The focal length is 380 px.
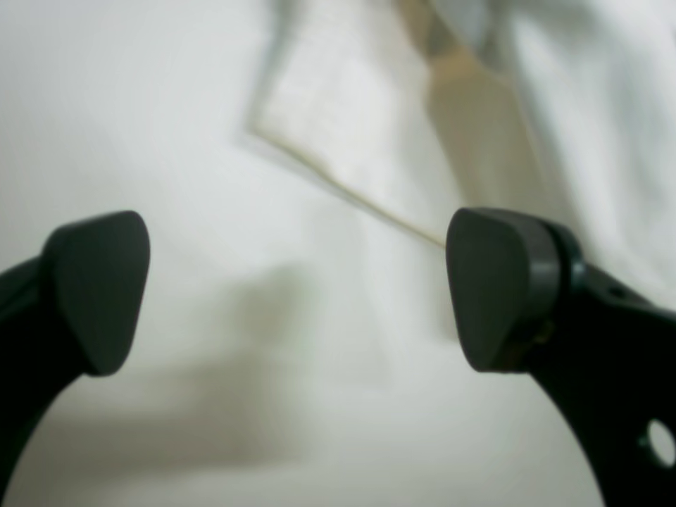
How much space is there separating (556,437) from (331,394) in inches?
4.07

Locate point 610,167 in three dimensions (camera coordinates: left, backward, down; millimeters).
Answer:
(-119, -177, -38)

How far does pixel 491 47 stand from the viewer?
0.19 m

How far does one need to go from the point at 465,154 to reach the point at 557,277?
0.14 m

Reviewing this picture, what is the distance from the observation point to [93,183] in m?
0.22

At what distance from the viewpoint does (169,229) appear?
213 millimetres

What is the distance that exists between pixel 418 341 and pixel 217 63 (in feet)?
0.60

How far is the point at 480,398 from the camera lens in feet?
0.60

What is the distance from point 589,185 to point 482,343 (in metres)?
0.13

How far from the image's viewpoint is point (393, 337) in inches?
7.57

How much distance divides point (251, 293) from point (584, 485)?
178mm

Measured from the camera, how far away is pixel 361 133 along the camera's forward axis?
0.20 metres

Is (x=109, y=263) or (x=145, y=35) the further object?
(x=145, y=35)

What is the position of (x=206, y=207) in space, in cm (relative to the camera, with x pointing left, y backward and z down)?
(7.4, -20.9, -2.6)

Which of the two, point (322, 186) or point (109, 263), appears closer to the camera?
point (109, 263)

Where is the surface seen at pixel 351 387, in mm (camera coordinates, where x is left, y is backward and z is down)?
(-6, -195, 68)

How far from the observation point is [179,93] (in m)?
0.21

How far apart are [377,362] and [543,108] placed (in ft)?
0.46

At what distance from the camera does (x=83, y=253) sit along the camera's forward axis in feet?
0.23

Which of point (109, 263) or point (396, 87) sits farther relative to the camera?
point (396, 87)

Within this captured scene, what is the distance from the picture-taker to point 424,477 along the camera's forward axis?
18.7 centimetres
